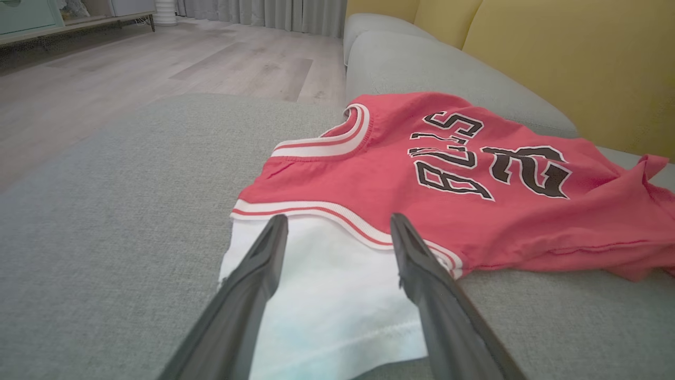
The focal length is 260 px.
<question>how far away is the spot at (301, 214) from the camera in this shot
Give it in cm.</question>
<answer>17.2</answer>
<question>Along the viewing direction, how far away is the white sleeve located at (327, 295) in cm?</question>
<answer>14.3</answer>
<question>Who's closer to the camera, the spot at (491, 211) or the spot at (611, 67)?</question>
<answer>spot at (491, 211)</answer>
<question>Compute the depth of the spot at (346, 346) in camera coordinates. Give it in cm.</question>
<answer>12.5</answer>
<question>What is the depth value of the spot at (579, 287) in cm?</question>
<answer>17.4</answer>
